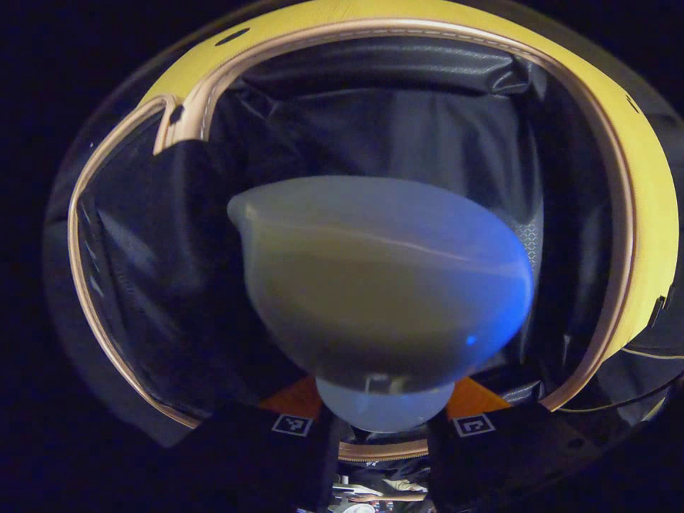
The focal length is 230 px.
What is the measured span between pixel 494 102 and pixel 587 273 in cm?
15.9

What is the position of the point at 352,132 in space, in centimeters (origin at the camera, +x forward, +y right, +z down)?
(12.3, 0.2, -8.6)

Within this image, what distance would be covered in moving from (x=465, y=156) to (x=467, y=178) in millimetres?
17

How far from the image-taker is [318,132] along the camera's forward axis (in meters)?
0.12

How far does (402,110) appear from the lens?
116 mm

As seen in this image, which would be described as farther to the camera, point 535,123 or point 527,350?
point 527,350

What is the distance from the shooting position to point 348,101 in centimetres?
11.7

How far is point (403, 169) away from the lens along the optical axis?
0.12m

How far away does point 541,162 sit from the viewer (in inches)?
4.11

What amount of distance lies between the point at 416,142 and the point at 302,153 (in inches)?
2.76

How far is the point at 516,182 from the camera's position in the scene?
0.12 meters

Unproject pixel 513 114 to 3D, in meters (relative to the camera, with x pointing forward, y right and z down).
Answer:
(0.102, 0.117, -0.125)

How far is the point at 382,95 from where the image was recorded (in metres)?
0.11

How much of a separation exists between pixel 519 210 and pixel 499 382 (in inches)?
6.50

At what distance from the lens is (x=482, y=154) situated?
116 millimetres

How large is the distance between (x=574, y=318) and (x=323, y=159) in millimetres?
221

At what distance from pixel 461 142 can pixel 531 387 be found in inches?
9.21

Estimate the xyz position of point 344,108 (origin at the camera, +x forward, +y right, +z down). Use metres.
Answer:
(0.119, -0.005, -0.106)

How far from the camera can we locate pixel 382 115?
0.12 m
